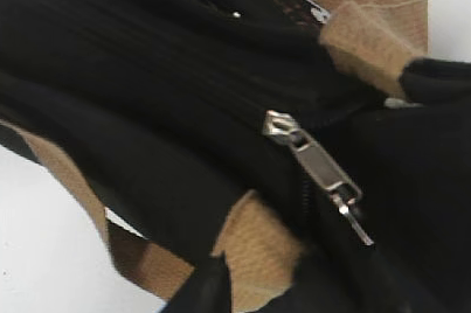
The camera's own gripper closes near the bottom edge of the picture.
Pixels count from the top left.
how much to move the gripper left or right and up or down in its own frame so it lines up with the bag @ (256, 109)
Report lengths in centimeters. Move 1.0 centimeters to the left and 2.7 centimeters up.
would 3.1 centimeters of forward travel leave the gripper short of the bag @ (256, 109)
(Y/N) Y
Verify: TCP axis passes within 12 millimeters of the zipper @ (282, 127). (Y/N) N
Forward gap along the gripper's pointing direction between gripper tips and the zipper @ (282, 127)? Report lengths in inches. About 1.7 inches, forward only.
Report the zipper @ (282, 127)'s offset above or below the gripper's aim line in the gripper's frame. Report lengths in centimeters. It's 2.4 centimeters up.
